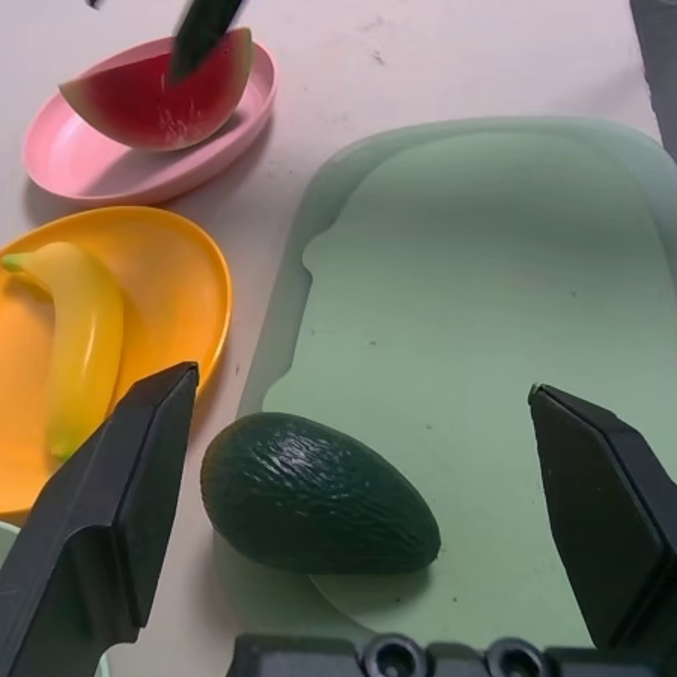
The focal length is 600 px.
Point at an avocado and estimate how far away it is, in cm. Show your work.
Position in the image: (316, 494)
Edge pixels: (201, 463), (438, 542)
Apparent size = √((438 - 201)² + (542 - 463)²) = 250 px
True size ≈ 9.0 cm
Depth = focal length · true size / apparent size = 600 · 9.0 / 250 = 21.6 cm
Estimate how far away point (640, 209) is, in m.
0.304
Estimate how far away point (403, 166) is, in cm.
36.5
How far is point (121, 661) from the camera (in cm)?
23.9
